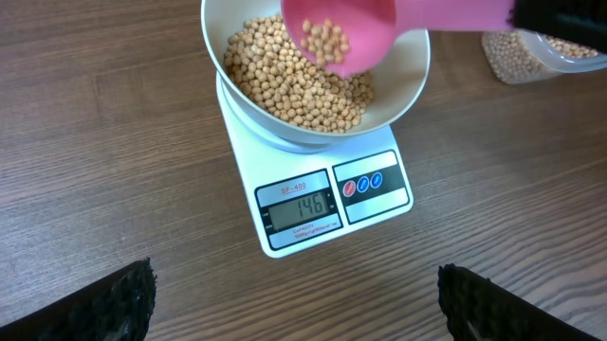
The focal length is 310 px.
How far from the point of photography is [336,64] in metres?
0.205

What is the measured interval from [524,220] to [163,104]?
394 millimetres

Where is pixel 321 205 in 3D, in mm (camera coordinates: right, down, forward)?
(16, 30, 273)

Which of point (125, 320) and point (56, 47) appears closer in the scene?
point (125, 320)

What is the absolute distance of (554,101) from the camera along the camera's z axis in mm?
394

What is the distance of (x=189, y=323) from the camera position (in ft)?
0.795

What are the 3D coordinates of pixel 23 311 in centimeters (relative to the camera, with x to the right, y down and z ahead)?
(-20.3, 10.1, 22.1)

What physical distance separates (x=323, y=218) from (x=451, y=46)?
0.904ft

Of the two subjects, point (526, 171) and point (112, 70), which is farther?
point (526, 171)

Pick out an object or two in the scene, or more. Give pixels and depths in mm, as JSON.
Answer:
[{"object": "scale", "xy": [334, 213], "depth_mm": 275}, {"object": "display", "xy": [303, 206], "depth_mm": 269}, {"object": "pink scoop", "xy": [380, 19], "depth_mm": 180}, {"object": "plain white bowl", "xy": [408, 84], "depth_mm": 237}]

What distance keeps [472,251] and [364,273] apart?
12.2cm

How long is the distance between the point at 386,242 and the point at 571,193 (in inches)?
9.91

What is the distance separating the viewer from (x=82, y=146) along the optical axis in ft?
0.840

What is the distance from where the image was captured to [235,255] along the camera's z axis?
26.2 cm

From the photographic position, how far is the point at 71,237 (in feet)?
0.782

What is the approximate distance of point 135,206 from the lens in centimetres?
25.4

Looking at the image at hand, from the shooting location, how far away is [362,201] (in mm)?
283

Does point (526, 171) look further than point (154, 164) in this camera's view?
Yes
